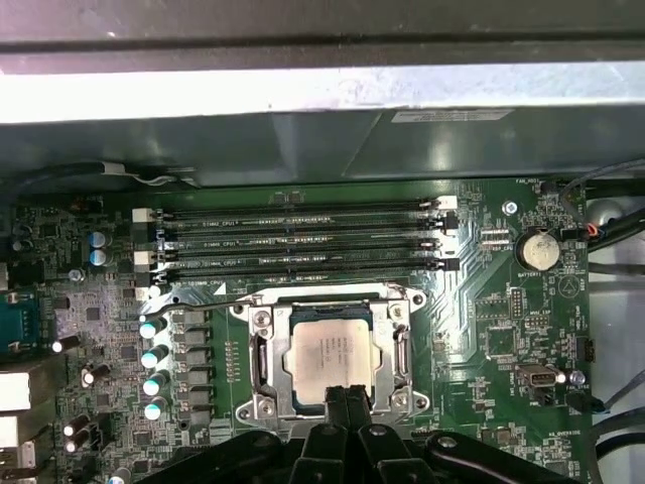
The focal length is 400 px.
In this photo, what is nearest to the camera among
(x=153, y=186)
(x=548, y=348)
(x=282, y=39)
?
(x=282, y=39)

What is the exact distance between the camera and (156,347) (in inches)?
8.19

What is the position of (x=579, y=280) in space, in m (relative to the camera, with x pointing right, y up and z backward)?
(0.143, -0.018, -0.219)

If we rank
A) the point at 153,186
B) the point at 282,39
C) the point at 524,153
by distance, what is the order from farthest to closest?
the point at 153,186 → the point at 524,153 → the point at 282,39

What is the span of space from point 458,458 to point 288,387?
0.117 m

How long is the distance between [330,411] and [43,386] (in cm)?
14.7

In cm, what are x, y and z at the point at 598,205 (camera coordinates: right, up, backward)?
(16.6, 2.5, -23.6)

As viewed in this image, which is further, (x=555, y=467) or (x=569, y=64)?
(x=555, y=467)

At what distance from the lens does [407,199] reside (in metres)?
0.211

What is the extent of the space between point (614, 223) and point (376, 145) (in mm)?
179

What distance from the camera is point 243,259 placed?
209mm

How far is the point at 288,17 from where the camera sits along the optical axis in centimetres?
5.8

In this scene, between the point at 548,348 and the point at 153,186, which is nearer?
the point at 153,186

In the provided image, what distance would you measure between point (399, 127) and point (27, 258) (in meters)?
0.199

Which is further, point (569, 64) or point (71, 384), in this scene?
point (71, 384)

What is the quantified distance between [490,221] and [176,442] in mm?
205

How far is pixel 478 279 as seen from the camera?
21.6cm

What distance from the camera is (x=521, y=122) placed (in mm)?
112

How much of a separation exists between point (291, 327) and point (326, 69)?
0.161 m

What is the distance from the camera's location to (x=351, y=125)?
4.40 inches

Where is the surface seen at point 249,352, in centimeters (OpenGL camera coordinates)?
(-3.8, -5.5, -21.1)

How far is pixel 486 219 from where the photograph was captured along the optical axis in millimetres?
216

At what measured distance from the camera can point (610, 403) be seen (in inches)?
9.24
